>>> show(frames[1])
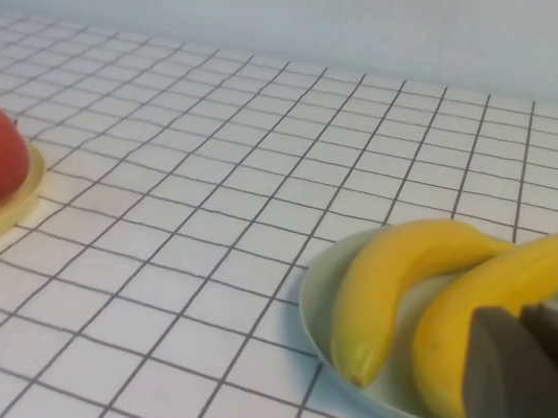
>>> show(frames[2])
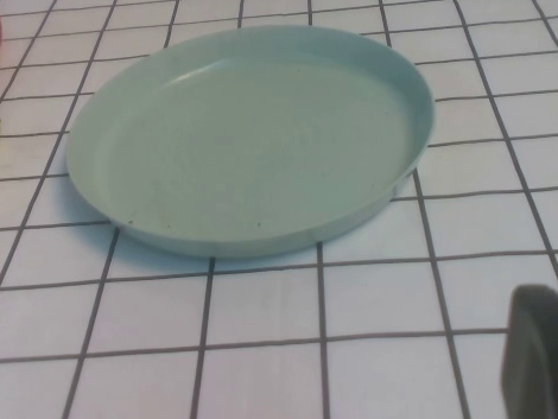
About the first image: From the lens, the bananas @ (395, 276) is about 38 cm away.
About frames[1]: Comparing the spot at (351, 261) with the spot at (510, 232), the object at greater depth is the spot at (510, 232).
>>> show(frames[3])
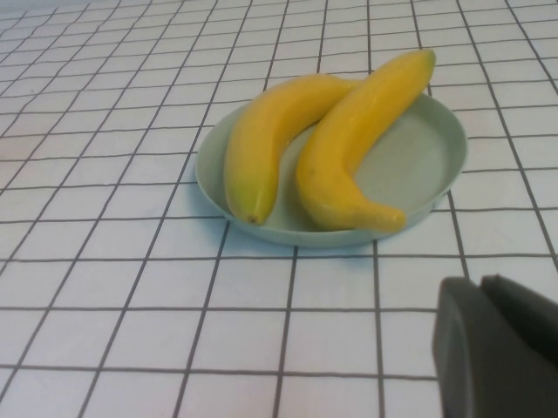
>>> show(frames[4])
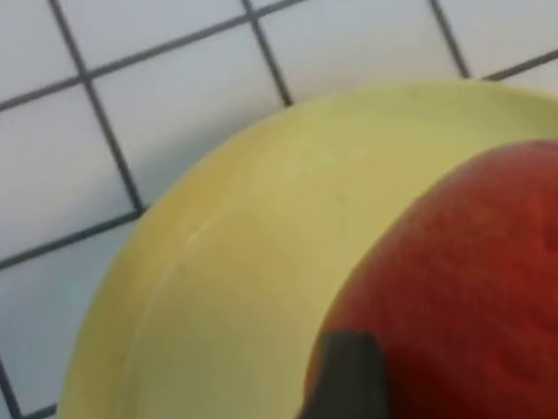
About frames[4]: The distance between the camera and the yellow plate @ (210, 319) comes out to 24 cm.
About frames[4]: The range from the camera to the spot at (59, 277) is 25 cm.
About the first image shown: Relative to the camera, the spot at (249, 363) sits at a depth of 36 cm.
